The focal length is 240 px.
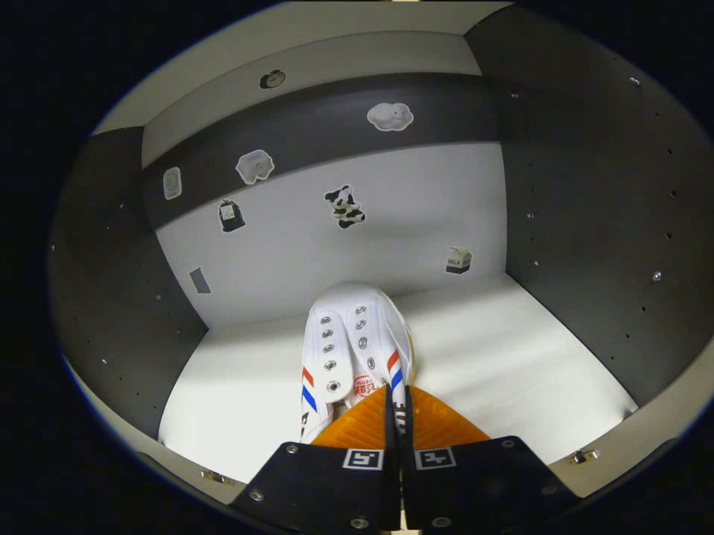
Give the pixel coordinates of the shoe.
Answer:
[352, 357]

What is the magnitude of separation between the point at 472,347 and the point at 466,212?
7.19 inches

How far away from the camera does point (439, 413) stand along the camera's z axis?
9.1 centimetres

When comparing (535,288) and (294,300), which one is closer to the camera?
(535,288)

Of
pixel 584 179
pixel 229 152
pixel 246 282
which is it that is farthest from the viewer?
pixel 246 282

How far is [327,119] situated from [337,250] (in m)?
0.178

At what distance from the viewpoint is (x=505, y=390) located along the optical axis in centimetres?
14.3

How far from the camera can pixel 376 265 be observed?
0.982 feet

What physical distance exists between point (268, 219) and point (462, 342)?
26.8cm

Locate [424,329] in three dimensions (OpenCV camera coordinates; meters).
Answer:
(0.074, 0.079, 0.249)

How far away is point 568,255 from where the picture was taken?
0.517ft

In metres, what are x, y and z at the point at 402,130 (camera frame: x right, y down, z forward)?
(0.043, -0.172, 0.217)

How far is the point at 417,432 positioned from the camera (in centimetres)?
7.8

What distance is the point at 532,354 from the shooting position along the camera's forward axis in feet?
0.543

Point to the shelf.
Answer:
[512, 371]

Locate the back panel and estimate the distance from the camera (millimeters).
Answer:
(378, 238), 281 millimeters

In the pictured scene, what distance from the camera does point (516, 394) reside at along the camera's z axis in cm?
13.4

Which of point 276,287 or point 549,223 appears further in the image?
point 276,287

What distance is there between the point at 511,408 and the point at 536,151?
0.271m

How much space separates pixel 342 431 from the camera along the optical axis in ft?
0.276
